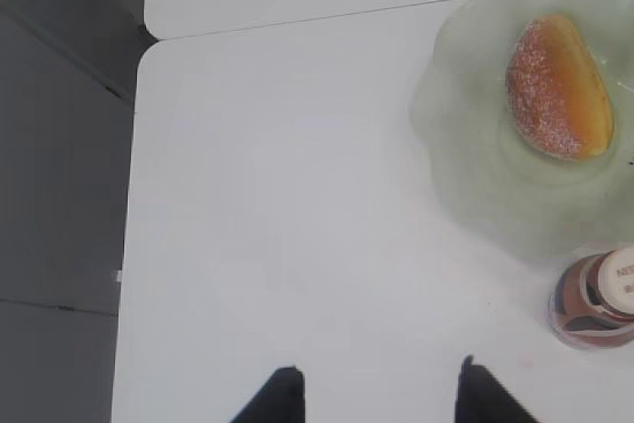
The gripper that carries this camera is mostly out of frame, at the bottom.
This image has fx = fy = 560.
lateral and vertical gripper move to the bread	12.6cm right, then 4.0cm up.
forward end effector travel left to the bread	31.1cm.
